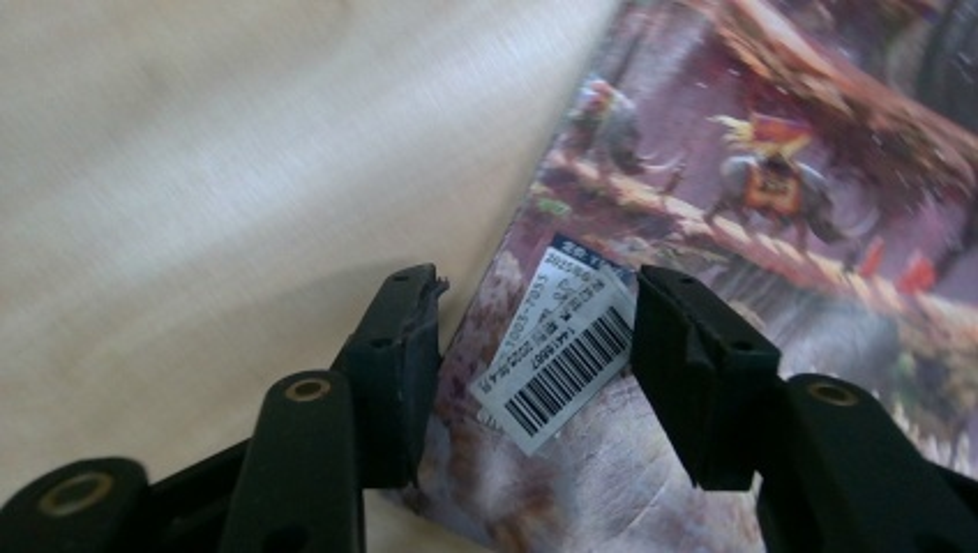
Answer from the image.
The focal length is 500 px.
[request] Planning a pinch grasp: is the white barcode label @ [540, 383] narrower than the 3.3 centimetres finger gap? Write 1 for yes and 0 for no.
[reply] 1
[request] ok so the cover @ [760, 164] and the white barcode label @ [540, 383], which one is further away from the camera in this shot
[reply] The cover.
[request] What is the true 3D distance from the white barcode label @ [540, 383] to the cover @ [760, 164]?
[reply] 0.077 metres.
